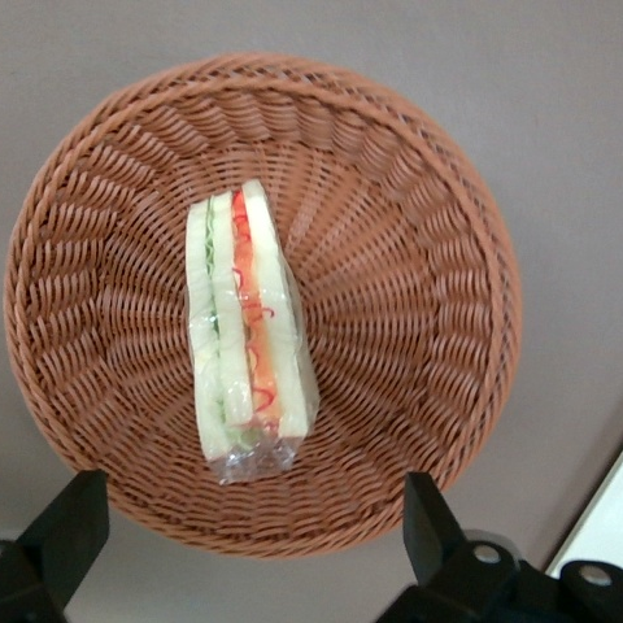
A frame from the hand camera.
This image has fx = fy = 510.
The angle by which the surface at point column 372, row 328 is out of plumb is 88 deg.
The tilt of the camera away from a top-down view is 13 deg.
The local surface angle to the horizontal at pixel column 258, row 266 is 42 deg.
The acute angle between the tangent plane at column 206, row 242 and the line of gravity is 45 deg.
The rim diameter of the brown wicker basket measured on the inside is 271 mm.
